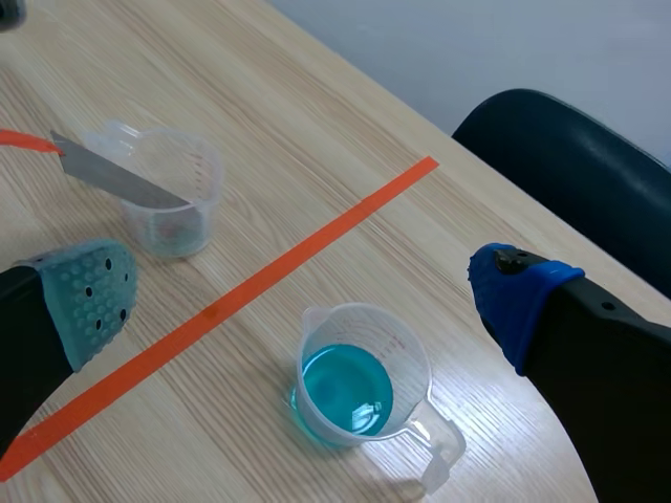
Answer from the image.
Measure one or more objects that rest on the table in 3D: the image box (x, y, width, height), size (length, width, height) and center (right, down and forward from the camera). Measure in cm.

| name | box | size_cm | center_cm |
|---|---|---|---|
| clear plastic measuring cup | [291, 303, 175, 191] | [16.0, 8.7, 8.3] | [4.1, 11.2, 31.2] |
| clear plastic measuring cup | [84, 121, 139, 137] | [11.7, 8.8, 8.4] | [-15.3, -5.3, 37.4] |

